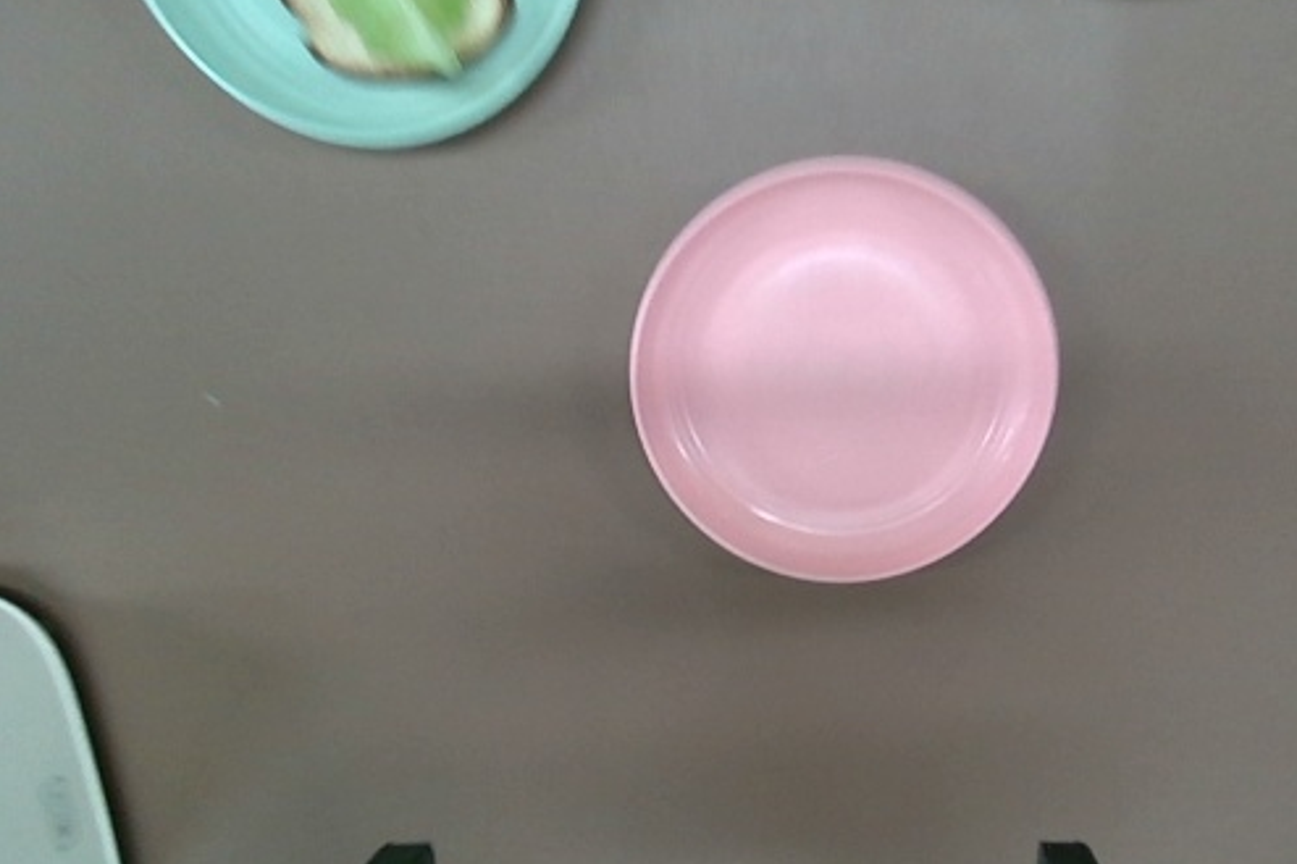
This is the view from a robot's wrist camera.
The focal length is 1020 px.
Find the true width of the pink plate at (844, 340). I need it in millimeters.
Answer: 199 mm.
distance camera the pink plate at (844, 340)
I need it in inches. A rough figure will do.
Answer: 19 in.
